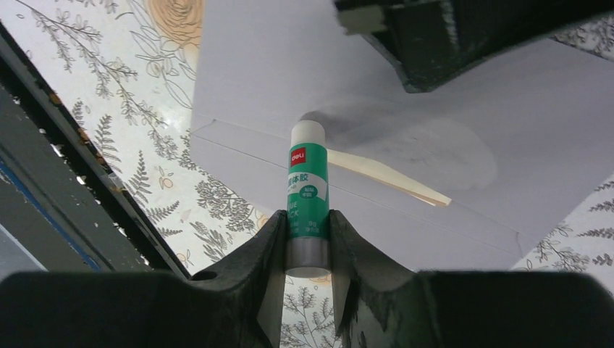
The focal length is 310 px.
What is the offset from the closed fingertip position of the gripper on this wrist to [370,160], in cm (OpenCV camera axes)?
(3.5, -2.8, 3.1)

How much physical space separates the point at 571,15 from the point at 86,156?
0.897ft

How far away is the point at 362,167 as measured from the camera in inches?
7.21

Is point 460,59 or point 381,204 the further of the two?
point 381,204

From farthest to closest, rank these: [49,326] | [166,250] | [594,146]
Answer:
1. [166,250]
2. [594,146]
3. [49,326]

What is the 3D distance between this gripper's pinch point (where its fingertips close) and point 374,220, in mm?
67

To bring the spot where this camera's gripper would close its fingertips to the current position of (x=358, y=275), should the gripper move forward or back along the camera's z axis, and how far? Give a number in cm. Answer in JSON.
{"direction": "back", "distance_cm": 7.7}

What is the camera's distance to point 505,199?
6.91 inches

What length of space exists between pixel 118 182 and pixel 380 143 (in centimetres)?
19.1

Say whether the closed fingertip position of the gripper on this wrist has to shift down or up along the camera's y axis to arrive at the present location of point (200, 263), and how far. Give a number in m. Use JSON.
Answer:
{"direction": "down", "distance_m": 0.053}

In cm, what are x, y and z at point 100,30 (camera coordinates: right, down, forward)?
(-11.7, -8.3, 17.3)

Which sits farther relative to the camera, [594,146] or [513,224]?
[513,224]

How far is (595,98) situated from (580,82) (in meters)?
0.011

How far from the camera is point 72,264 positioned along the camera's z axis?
29.2cm

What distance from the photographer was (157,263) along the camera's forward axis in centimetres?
27.2

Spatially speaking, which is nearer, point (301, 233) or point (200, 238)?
point (301, 233)

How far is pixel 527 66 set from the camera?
141 millimetres

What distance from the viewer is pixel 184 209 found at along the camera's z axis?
230 mm

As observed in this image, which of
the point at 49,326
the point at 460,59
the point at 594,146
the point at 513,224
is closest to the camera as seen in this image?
the point at 49,326

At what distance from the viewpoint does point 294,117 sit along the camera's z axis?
17.7 cm

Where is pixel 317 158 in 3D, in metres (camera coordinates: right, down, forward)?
(0.004, -0.009, 0.148)

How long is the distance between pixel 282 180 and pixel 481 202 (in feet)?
0.390

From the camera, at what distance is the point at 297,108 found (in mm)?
173

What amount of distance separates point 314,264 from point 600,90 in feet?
0.491

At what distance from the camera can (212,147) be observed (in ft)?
0.650

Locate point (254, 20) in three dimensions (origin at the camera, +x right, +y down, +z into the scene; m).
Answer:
(-0.028, -0.078, 0.155)

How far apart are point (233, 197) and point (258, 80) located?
0.084 metres
